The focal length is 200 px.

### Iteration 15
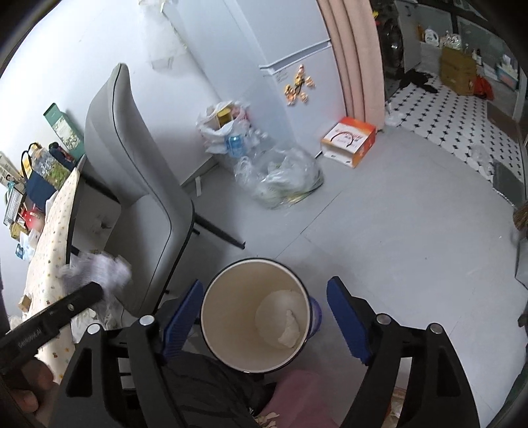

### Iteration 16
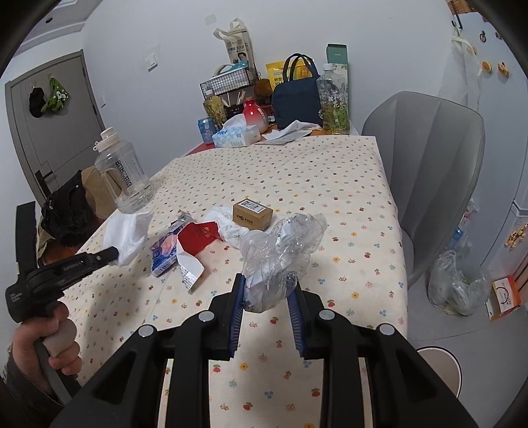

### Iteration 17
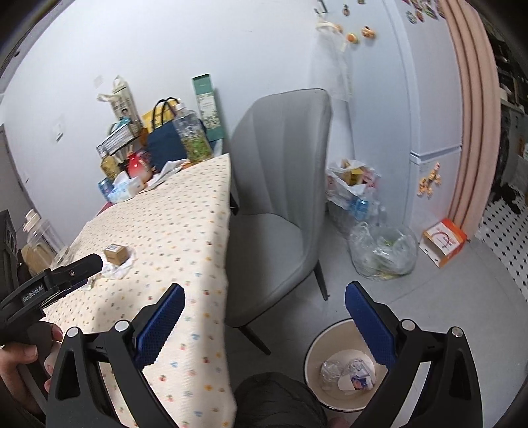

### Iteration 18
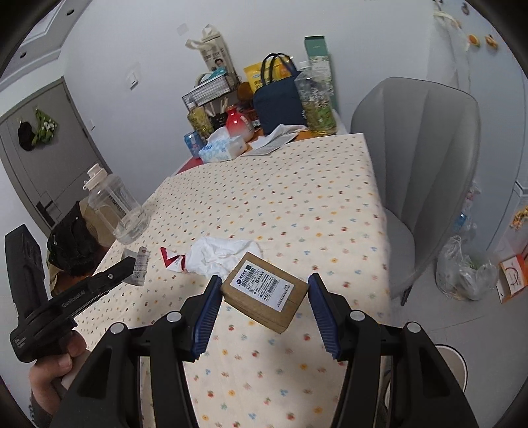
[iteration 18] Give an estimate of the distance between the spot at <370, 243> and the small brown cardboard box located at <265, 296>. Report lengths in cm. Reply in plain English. It's about 19 centimetres.
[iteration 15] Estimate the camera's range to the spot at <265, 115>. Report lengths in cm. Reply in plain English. Its depth is about 87 centimetres.
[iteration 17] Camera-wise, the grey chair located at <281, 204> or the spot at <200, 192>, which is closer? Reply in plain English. The spot at <200, 192> sits closer.
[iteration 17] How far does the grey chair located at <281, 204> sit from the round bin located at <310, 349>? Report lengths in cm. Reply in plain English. Estimated: 53 centimetres.
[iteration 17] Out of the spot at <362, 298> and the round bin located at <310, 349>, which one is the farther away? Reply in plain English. The round bin located at <310, 349> is further away.
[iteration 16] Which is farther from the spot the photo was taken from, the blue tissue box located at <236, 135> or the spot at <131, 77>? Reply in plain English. It would be the spot at <131, 77>.
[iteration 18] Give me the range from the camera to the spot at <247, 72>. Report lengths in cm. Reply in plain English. About 65 centimetres from the camera.
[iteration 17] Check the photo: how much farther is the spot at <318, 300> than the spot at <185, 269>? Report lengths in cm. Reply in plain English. About 66 centimetres further away.
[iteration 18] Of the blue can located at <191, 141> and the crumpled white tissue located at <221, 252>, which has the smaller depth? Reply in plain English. Looks like the crumpled white tissue.
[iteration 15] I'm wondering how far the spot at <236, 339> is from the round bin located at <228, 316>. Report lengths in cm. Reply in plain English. approx 6 centimetres
